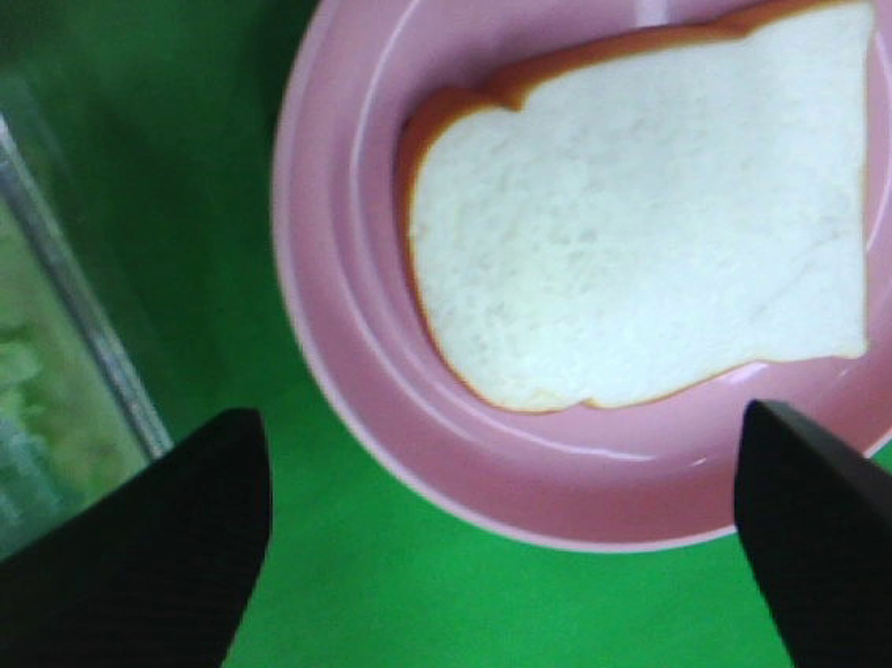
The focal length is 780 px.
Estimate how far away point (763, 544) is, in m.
0.111
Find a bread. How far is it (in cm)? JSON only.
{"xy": [632, 211], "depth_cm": 20.0}
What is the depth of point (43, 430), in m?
0.202
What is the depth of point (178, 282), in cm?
20.2
